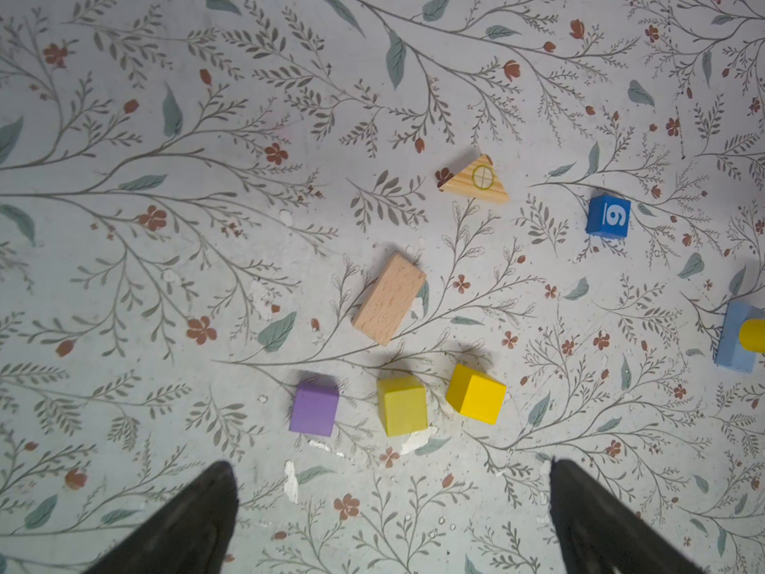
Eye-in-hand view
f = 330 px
Can you confirm the tan triangle lies to the right of the end effector? Write 1 for yes and 0 for no.
Answer:
1
Give me the side offset to the purple cube, measured from the fingertips. A rough figure will do. Tell me briefly.
Answer:
That's 6 centimetres left.
Please identify which of the light blue block at [732, 334] and the tan oblong block at [389, 298] is closest to the gripper fingertips. Tell me briefly.
Answer:
I'd say the tan oblong block.
Along the approach direction, how far is the purple cube past the fingertips? A rough figure will do. Tell me briefly.
Answer:
The purple cube is 11 centimetres ahead.
Approach-axis distance from fingertips to the tan triangle, please. A rough figure will do. Tell me briefly.
Answer:
Something like 21 centimetres.
On the wrist camera, does the arm need to shift up or down to be pointed dead at the tan triangle? Tell me briefly.
Answer:
Up in the wrist-cam view.
